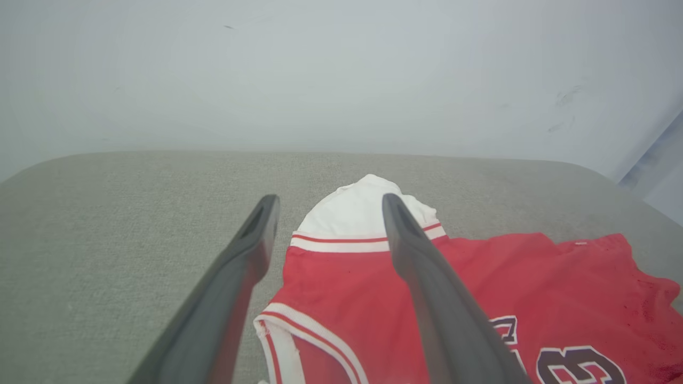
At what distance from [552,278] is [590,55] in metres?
0.66

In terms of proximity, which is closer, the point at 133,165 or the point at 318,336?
the point at 318,336

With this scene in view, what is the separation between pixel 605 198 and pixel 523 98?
1.028ft

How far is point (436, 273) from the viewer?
0.07 meters

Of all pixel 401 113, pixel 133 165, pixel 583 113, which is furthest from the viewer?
pixel 583 113

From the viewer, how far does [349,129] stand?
24.24 inches

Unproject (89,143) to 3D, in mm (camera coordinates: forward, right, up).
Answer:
(539, -529, 80)

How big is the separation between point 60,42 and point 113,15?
0.11 m

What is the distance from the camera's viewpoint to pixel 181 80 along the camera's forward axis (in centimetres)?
49.7

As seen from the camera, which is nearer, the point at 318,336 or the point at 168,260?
the point at 318,336

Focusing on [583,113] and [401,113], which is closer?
[401,113]

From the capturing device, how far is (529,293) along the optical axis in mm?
248

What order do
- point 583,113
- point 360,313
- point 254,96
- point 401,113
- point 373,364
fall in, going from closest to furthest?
point 373,364, point 360,313, point 254,96, point 401,113, point 583,113

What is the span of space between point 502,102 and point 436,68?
21.6 centimetres

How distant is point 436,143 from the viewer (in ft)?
2.23

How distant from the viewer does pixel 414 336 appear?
0.694ft

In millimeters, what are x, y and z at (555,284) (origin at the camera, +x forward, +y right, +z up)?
(262, 222, -106)

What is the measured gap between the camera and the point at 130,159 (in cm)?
38.0

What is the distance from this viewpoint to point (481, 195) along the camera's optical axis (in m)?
0.39

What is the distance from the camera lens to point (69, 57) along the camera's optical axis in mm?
443

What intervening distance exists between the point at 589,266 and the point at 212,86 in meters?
0.65

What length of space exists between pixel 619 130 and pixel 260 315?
3.676ft

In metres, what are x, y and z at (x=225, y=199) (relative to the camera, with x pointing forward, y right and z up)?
(0.319, -0.138, -0.021)
